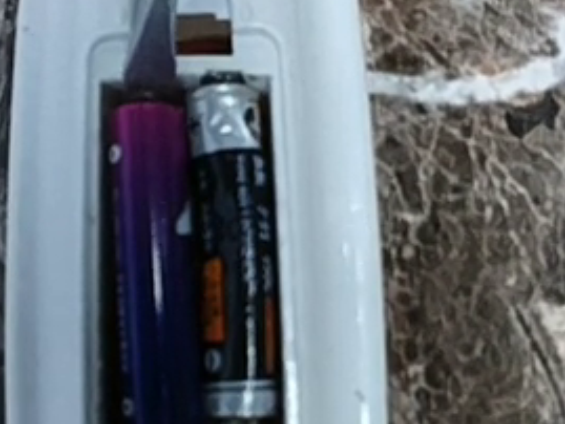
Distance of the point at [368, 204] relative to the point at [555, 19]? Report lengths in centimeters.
Around 4.6 centimeters
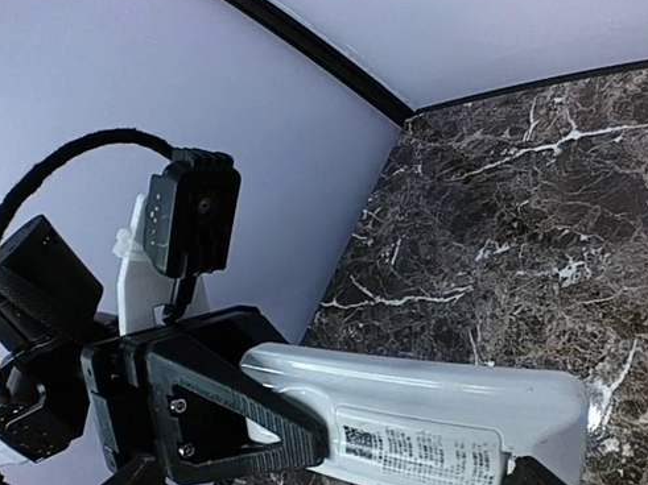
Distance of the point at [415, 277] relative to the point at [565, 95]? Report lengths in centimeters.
Around 28.8 centimeters
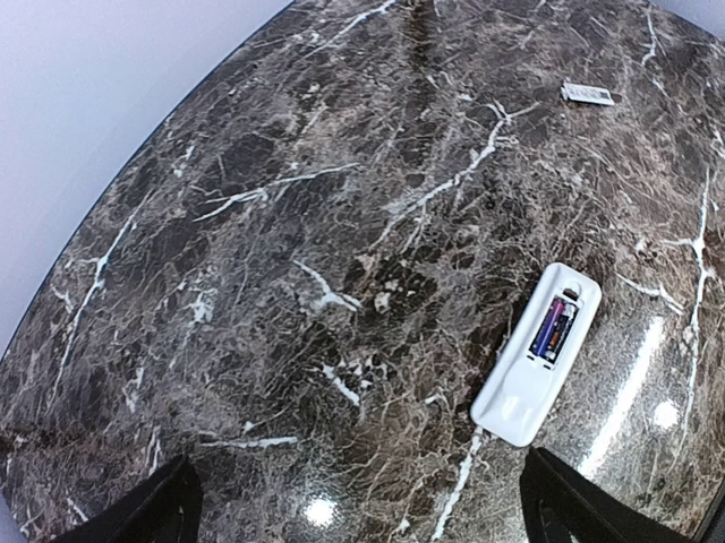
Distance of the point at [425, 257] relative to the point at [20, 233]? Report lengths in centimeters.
Around 47.9 centimeters
